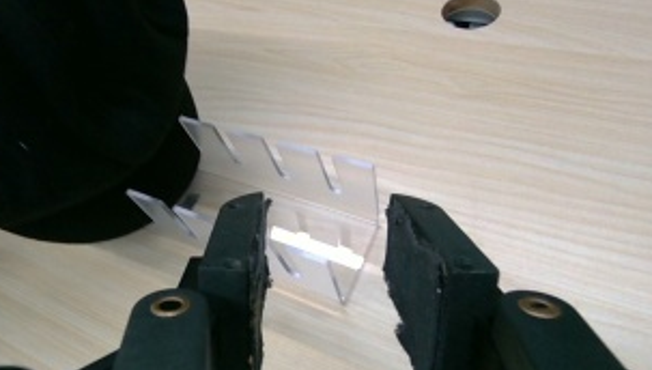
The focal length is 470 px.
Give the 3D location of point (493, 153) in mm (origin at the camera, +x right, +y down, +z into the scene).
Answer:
(119, -22, 348)

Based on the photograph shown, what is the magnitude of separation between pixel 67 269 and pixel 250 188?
158 millimetres

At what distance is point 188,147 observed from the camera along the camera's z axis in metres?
0.338

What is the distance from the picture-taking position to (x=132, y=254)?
34.7cm

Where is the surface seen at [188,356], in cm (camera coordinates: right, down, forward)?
(-1.8, 2.2, 5.9)

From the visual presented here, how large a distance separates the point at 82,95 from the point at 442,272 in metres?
0.211

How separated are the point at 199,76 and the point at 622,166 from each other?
1.160 ft

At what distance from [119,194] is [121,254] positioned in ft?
0.265

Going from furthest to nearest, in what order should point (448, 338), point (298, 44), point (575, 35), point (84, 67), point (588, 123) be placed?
1. point (298, 44)
2. point (575, 35)
3. point (588, 123)
4. point (84, 67)
5. point (448, 338)

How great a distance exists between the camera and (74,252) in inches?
14.02

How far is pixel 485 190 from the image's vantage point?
332mm

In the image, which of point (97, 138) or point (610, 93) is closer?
point (97, 138)

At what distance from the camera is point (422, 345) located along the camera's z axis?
84mm

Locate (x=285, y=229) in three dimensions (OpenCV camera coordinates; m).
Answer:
(-0.030, 0.032, 0.335)

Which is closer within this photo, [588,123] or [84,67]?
[84,67]

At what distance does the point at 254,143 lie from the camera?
0.311m

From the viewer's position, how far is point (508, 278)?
295mm

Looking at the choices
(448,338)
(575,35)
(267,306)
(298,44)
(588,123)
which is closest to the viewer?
(448,338)

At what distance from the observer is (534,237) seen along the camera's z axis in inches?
12.12

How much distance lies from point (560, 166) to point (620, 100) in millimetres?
75

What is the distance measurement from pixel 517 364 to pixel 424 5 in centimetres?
43.3

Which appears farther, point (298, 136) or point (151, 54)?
point (298, 136)

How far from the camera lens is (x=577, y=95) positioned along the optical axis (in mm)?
365
